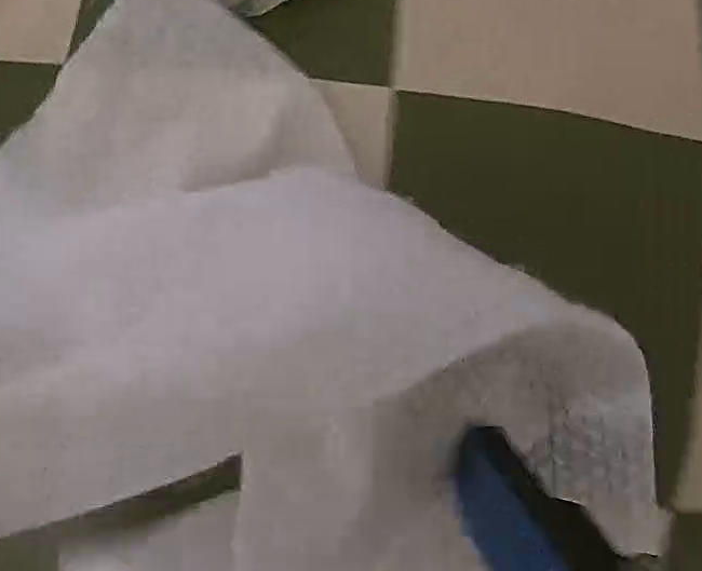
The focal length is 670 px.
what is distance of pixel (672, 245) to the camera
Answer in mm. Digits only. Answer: 138
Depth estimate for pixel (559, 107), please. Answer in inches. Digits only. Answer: 6
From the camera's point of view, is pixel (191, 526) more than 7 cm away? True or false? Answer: true
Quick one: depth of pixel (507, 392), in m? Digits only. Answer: 0.12
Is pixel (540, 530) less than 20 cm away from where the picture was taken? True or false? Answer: true
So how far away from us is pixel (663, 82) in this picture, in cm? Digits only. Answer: 14
